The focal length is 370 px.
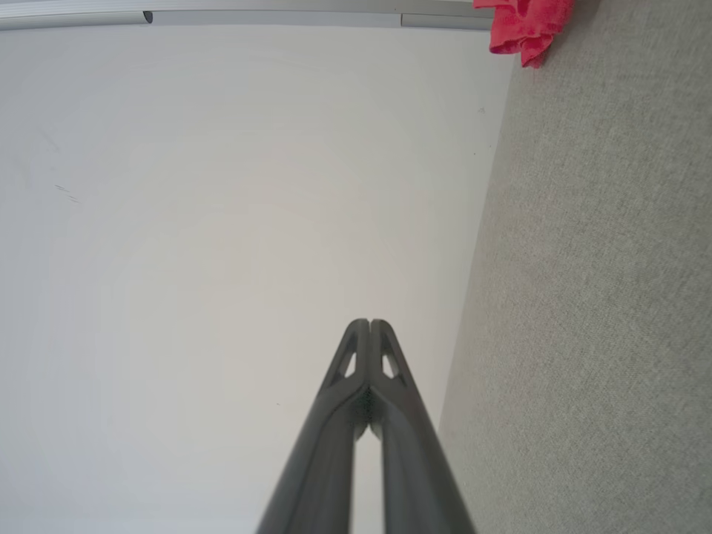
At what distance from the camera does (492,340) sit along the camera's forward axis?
12.65 inches

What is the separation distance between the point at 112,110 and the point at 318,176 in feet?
0.875

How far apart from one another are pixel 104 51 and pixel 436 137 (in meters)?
0.421

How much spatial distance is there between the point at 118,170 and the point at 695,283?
58.2cm

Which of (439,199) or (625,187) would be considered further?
(439,199)

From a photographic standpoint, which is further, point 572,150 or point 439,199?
point 439,199

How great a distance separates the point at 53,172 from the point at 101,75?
0.149 metres

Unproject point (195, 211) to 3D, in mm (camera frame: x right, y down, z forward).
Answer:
(-226, -79, 516)

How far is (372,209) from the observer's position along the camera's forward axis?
0.540 m

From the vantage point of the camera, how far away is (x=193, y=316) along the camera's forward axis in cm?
58.2

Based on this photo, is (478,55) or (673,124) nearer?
(673,124)

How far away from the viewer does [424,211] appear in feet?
1.770

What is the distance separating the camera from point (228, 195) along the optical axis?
1.685 ft

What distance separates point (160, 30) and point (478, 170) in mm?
439

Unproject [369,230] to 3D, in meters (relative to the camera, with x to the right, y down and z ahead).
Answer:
(0.021, -0.056, 0.554)

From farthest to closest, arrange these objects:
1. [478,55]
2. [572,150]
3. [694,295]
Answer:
[478,55] → [572,150] → [694,295]

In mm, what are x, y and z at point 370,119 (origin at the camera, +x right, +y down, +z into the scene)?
(19, -199, 486)

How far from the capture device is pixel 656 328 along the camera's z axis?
0.146m

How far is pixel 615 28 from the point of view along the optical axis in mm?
172

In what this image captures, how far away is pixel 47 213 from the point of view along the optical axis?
50.0 centimetres

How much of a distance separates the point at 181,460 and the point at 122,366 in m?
0.228

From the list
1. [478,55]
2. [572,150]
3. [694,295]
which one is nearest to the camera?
[694,295]

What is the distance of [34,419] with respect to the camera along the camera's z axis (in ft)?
2.078
